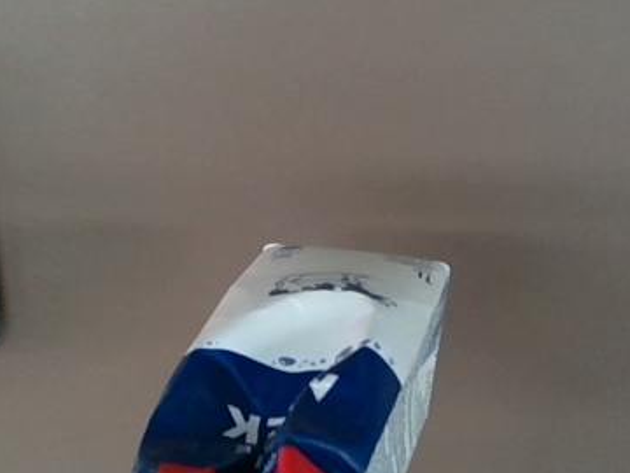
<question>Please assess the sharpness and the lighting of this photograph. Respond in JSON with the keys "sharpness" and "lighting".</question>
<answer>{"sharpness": "somewhat blurry", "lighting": "dim"}</answer>
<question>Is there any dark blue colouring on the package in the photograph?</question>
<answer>Yes, part of the package is dark blue.</answer>
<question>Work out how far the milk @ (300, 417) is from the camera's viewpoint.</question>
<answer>146 millimeters from the camera.</answer>
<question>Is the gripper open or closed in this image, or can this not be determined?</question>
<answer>Cannot be determined; no gripper visible</answer>
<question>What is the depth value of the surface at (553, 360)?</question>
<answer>511 millimeters from the camera.</answer>
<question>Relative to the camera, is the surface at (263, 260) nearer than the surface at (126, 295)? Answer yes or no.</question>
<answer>Yes</answer>
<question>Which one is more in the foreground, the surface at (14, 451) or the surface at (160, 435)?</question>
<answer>The surface at (160, 435) is nearer the lens.</answer>
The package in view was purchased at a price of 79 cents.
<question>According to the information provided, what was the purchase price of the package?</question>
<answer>The purchase price of the package was 79 cents.</answer>
